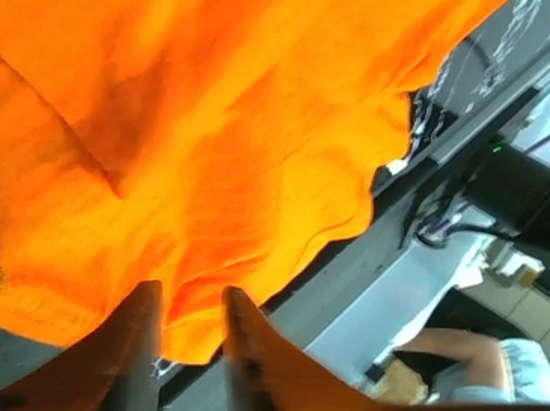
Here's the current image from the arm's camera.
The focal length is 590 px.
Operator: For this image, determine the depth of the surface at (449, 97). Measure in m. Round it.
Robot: 0.40
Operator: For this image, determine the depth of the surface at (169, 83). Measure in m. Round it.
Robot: 0.16
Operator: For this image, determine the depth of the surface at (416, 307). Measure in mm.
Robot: 895
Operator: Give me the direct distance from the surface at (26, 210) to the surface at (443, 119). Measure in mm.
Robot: 343
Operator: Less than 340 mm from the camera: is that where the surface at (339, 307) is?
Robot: No
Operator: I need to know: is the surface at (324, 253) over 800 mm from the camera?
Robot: No
